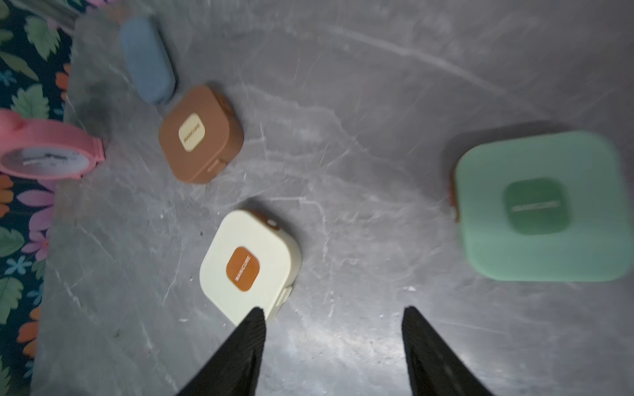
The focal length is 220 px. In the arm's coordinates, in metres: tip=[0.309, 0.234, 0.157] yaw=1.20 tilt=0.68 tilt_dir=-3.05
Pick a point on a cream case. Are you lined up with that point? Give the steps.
Cream case: pixel (248, 266)
Spot straight below the gripper: (370, 267)
Error right in the picture ~ -0.134 m
Error up in the picture ~ -0.004 m
Picture right, in the arm's axes = (cos(yaw), sin(yaw)) = (cos(1.20), sin(1.20)) = (0.362, 0.932)
Picture up, in the arm's axes = (-sin(yaw), cos(yaw)) = (-0.932, 0.362)
Move = error right * picture right + error up * picture up = -0.134 * (0.362, 0.932) + (-0.004) * (-0.932, 0.362) = (-0.045, -0.126) m
Target = tip + move = (0.309, 0.234) + (-0.045, -0.126) = (0.264, 0.108) m
Distance to move = sqrt((-0.045)**2 + (-0.126)**2) = 0.134 m
Lined up (within 0.02 m)? 0.134 >= 0.02, so no
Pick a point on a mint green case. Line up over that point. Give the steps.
Mint green case: pixel (545, 205)
Spot straight below the gripper: (370, 267)
Error right in the picture ~ 0.139 m
Error up in the picture ~ 0.055 m
Picture right, in the arm's axes = (cos(yaw), sin(yaw)) = (cos(1.20), sin(1.20)) = (0.362, 0.932)
Picture up, in the arm's axes = (-sin(yaw), cos(yaw)) = (-0.932, 0.362)
Move = error right * picture right + error up * picture up = 0.139 * (0.362, 0.932) + 0.055 * (-0.932, 0.362) = (-0.001, 0.149) m
Target = tip + move = (0.309, 0.234) + (-0.001, 0.149) = (0.308, 0.383) m
Distance to move = sqrt((-0.001)**2 + 0.149**2) = 0.149 m
Lined up before moving (within 0.02 m)? 0.149 >= 0.02, so no
